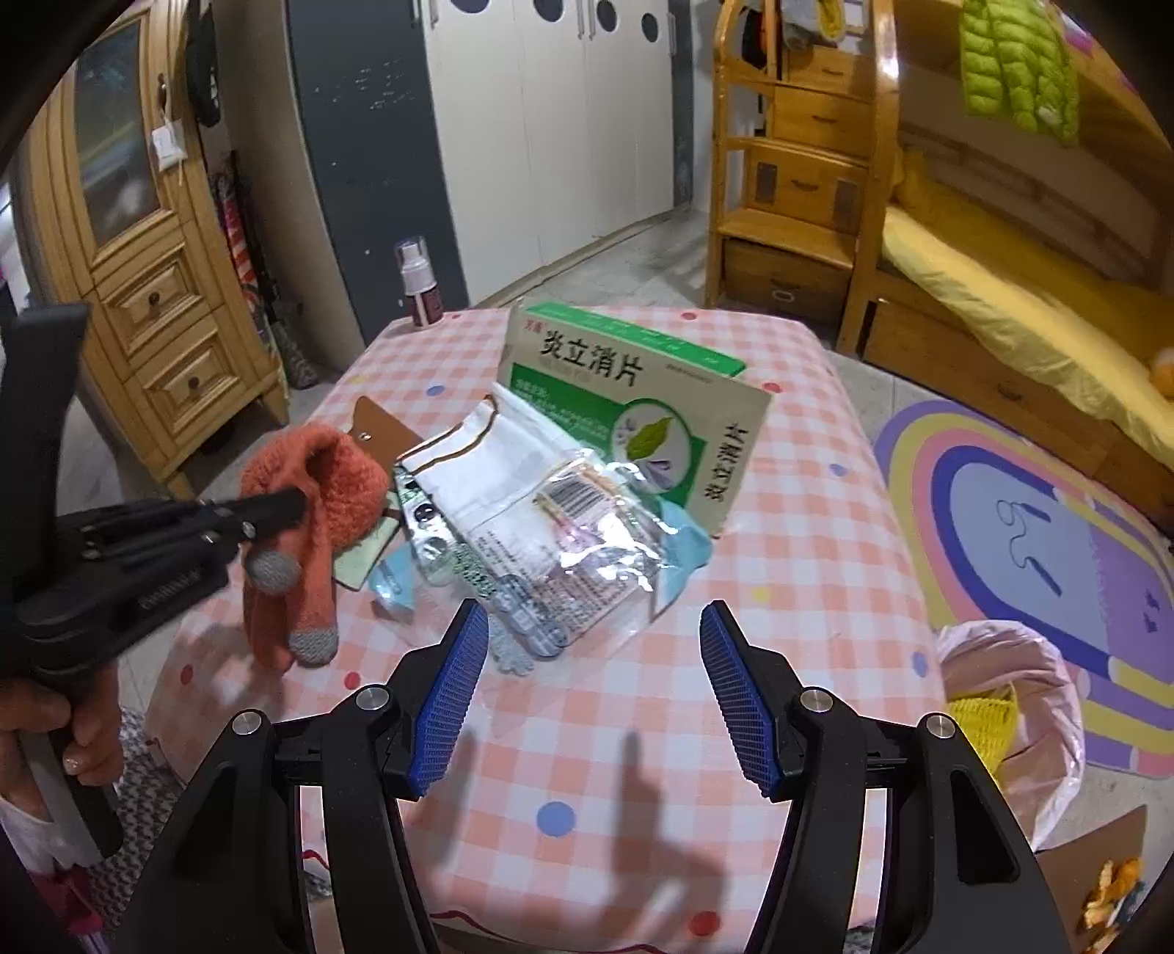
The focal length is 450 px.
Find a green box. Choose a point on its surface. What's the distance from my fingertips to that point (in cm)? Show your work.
Where the fingertips would meet: pixel (596, 623), depth ≈ 12.9 cm
Green box: pixel (658, 402), depth ≈ 22.0 cm
Forward = object depth - fingertip depth = 22.0 - 12.9 = 9.1 cm
Right of the fingertips ≈ 3.2 cm
Down from the fingertips ≈ -8.4 cm
Total distance = sqrt(forward^2 + right^2 + down^2) = sqrt(9.1^2 + 3.2^2 + (-8.4)^2) = 12.8 cm
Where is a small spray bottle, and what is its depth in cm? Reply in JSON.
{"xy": [417, 276], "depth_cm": 38.4}
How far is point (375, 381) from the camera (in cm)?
36.1
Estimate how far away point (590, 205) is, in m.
1.543
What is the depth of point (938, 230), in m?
1.130
